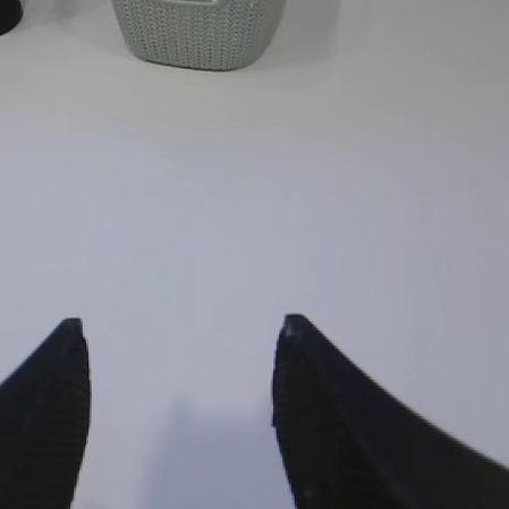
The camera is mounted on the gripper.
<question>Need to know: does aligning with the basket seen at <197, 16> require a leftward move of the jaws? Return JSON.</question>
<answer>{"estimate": false}</answer>
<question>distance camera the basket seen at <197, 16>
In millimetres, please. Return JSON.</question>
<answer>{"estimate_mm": 465}</answer>
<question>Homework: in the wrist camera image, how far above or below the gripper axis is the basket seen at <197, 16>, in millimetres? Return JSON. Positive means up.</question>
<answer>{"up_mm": 32}</answer>
